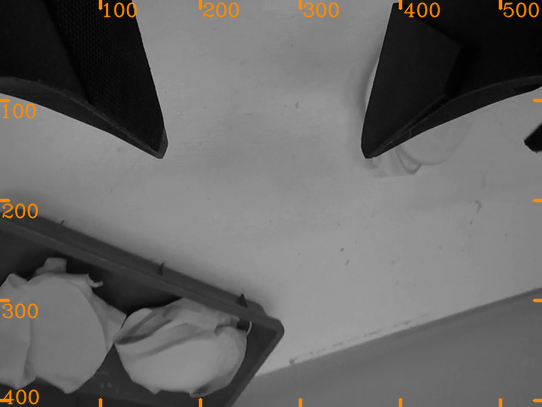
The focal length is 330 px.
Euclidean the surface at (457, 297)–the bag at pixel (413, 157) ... 0.330 m
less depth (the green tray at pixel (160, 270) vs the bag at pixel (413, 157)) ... the green tray
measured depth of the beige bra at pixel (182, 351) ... 0.413 m
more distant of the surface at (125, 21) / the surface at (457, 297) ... the surface at (457, 297)
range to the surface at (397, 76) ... 0.111 m
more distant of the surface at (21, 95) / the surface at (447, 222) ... the surface at (447, 222)
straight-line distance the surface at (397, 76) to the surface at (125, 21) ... 0.090 m
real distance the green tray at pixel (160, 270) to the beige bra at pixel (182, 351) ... 0.106 m
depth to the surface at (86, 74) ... 0.081 m
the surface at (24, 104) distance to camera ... 0.326 m
